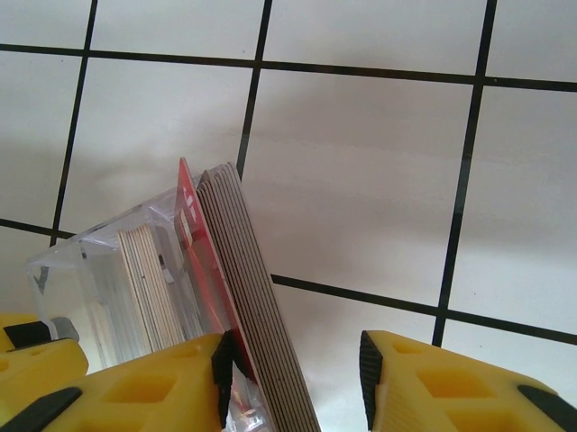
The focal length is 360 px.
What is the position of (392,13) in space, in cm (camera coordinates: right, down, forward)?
(4.7, -9.3, 15.9)

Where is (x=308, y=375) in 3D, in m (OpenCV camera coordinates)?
(0.009, 0.071, 0.161)

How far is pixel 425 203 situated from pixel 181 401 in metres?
0.127

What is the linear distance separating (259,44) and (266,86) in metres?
0.022

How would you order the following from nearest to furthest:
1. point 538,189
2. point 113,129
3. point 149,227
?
1. point 149,227
2. point 538,189
3. point 113,129

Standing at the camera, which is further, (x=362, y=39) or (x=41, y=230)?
(x=41, y=230)

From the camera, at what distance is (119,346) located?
0.182m

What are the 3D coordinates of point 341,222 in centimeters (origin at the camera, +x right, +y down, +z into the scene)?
(2.4, 0.1, 16.0)

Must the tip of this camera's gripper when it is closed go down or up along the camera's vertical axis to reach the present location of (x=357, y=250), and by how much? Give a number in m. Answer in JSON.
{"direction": "up", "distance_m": 0.021}

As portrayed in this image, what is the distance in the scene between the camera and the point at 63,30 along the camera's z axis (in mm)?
196

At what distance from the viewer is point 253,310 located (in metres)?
0.092

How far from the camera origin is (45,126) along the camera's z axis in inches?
7.74

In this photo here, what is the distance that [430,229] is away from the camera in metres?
0.152

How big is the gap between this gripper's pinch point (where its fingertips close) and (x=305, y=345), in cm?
7.2

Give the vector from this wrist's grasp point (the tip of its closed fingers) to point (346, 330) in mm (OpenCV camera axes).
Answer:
(24, 15, 65)

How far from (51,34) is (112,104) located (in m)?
0.059

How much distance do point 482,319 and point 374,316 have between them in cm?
4.4

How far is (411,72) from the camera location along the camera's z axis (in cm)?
15.6

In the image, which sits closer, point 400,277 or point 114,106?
point 400,277

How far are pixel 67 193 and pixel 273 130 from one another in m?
0.119

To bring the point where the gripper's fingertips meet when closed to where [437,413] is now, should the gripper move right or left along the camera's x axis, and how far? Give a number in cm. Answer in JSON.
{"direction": "right", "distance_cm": 2.1}

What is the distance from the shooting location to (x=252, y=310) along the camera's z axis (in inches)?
3.61

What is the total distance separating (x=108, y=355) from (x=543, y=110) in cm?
23.3

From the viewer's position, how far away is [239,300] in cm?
9.2

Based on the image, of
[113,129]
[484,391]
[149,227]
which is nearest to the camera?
[484,391]

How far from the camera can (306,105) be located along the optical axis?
166 mm

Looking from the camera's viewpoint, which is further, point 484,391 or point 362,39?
point 362,39
